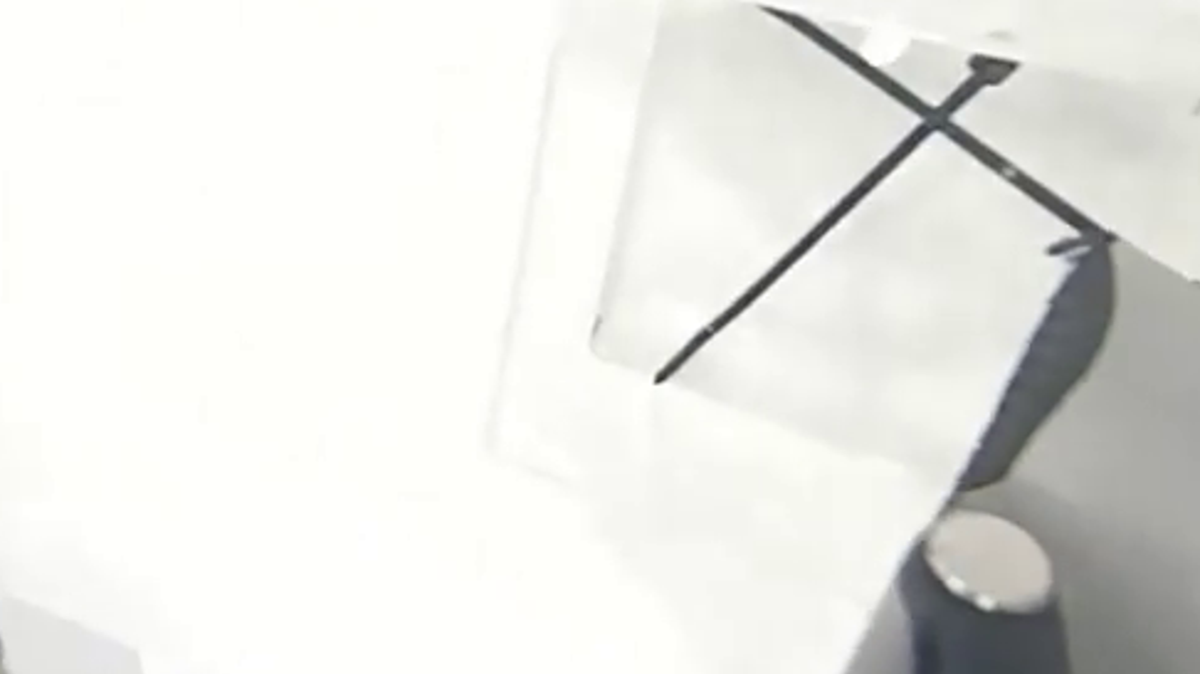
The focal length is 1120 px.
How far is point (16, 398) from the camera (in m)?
0.341
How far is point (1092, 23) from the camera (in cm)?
16.4
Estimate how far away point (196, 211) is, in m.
0.274
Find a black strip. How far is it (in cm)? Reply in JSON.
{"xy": [991, 67], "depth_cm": 17.3}
